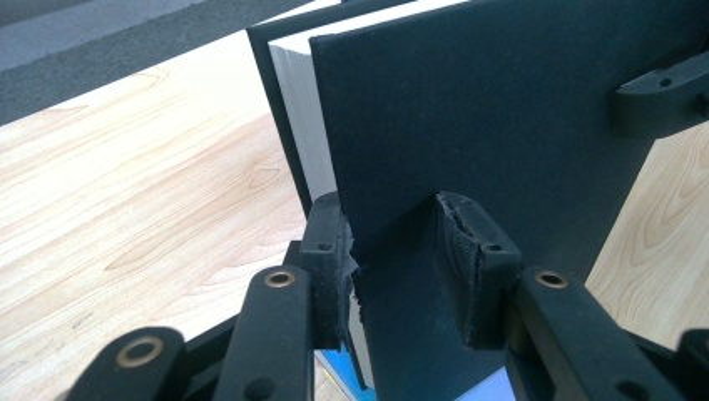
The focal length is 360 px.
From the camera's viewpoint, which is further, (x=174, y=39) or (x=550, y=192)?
(x=174, y=39)

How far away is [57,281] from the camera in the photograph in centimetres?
26.5

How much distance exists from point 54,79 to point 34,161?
1068 mm

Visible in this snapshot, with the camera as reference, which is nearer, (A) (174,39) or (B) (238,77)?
(B) (238,77)

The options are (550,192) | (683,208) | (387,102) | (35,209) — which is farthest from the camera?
(683,208)

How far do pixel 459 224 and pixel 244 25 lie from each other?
1458mm

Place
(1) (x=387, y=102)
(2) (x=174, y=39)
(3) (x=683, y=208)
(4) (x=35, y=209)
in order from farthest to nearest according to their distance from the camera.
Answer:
(2) (x=174, y=39)
(3) (x=683, y=208)
(4) (x=35, y=209)
(1) (x=387, y=102)

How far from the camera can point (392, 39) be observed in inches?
2.93

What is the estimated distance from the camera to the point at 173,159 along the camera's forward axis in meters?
0.326

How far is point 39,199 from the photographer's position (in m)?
0.293

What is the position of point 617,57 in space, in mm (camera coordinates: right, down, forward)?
(79, -43, 108)

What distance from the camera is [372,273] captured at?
0.335ft

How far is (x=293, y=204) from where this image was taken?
12.52 inches

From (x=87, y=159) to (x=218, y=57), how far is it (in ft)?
0.551

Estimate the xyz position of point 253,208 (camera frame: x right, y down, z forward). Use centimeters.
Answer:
(-8.8, 0.6, 31.2)

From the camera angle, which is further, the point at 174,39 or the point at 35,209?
the point at 174,39

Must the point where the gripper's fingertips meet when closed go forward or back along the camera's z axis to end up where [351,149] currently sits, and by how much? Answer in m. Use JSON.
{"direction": "back", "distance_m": 0.034}

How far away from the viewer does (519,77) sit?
9.3 centimetres

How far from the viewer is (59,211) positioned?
0.291 metres

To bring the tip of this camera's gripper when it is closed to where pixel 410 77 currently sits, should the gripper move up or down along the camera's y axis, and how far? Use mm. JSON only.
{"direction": "up", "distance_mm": 34}

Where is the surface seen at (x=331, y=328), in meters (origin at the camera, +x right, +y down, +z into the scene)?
(-0.005, 0.025, 0.072)

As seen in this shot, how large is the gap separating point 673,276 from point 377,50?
0.394 m

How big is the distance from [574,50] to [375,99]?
6.2 cm

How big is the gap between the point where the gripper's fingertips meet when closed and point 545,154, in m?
0.056

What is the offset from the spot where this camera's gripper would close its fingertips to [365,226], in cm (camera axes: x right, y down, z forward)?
(-0.7, -0.1, -2.2)

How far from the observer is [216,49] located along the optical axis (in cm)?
40.2

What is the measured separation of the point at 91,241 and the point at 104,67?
1.136 m
